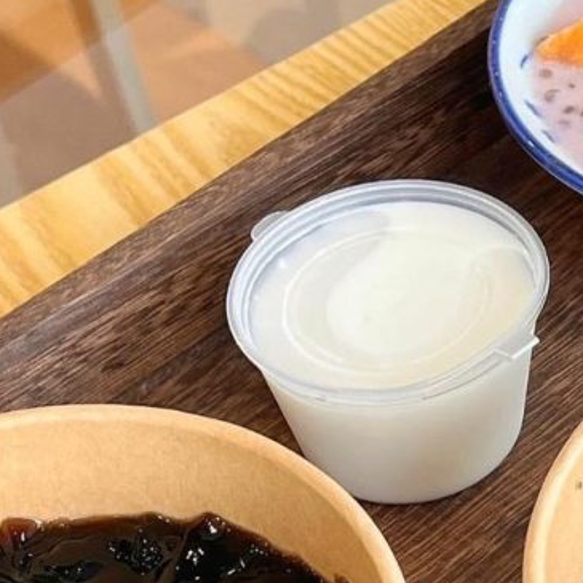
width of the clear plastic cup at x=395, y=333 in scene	6.6cm
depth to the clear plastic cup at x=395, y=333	60.5cm
